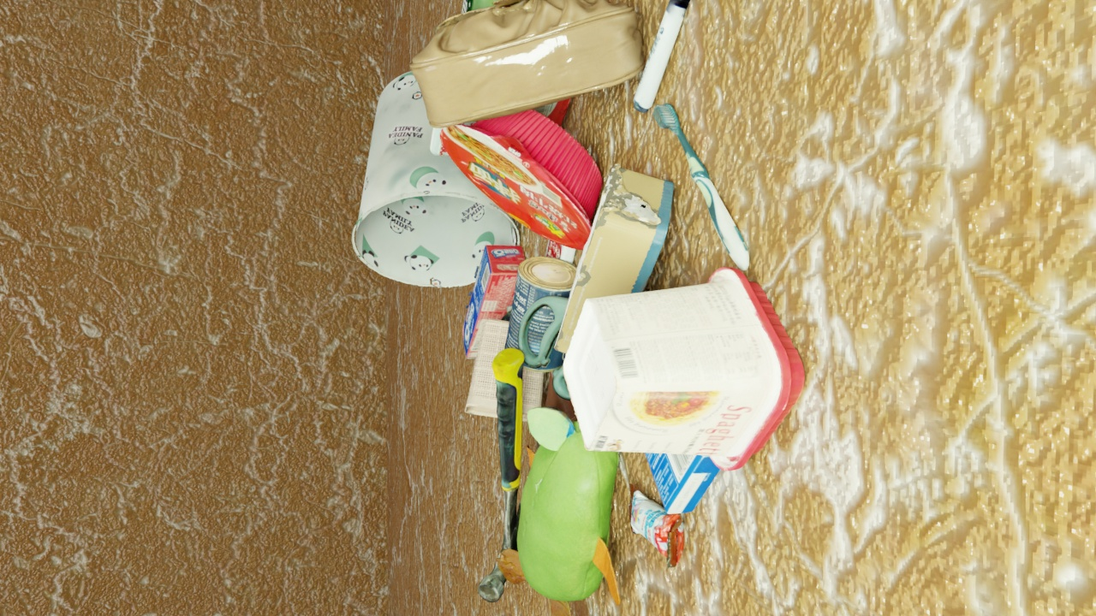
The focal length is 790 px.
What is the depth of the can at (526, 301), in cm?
87.9
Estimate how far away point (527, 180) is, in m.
0.77
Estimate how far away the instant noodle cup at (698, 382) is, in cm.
52.7
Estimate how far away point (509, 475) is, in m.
0.89
